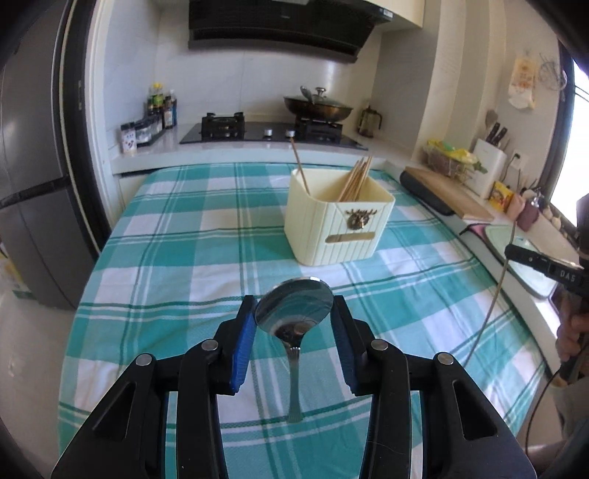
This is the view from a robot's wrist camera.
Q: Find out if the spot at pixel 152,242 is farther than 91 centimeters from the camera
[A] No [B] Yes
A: [A]
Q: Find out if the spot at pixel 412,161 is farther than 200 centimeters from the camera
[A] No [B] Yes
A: [A]
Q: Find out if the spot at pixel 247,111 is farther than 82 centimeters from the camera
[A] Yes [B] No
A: [A]
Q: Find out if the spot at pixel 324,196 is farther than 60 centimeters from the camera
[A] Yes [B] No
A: [B]
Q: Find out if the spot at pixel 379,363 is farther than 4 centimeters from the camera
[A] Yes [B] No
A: [A]
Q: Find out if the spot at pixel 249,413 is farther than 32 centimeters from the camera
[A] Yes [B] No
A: [B]
